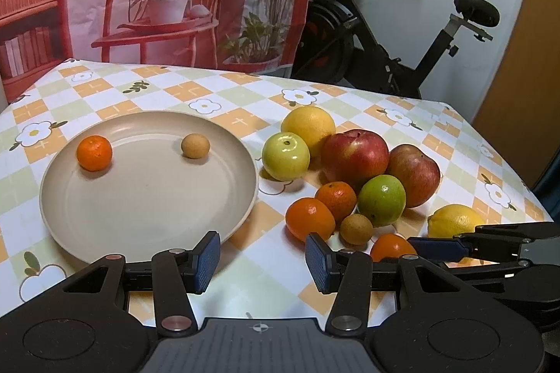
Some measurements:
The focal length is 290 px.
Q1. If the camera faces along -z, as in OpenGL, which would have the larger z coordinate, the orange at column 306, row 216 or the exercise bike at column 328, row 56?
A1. the orange

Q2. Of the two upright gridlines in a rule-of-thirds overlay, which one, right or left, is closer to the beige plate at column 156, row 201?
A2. left

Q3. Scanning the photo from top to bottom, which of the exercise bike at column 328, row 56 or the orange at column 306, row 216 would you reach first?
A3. the exercise bike

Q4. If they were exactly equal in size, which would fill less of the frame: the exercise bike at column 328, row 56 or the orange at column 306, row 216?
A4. the exercise bike

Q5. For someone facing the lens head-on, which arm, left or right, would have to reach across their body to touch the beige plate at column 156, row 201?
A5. left

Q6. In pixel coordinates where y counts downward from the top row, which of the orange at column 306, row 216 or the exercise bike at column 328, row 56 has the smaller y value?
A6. the exercise bike

